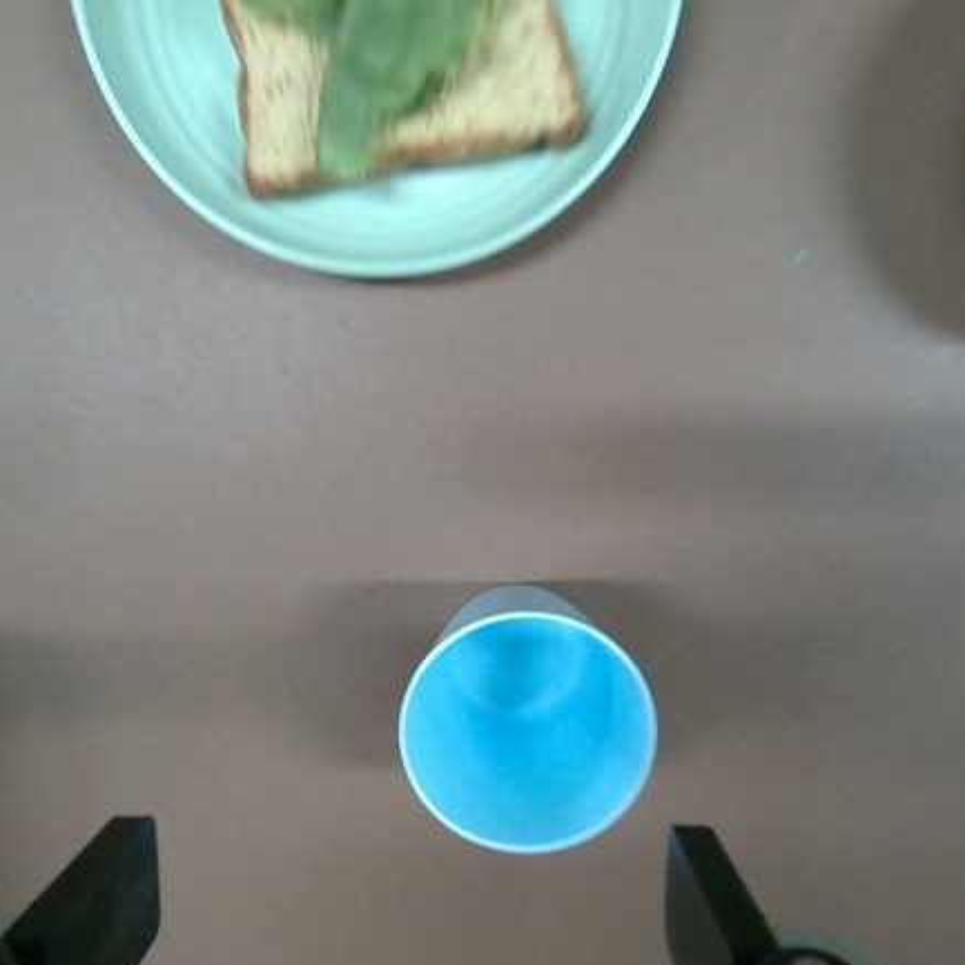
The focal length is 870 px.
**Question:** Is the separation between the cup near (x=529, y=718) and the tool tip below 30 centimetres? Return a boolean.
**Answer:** True

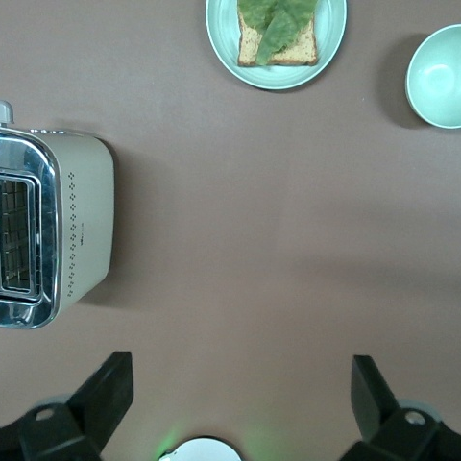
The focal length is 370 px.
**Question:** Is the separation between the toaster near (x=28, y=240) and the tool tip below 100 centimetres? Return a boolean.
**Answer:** True

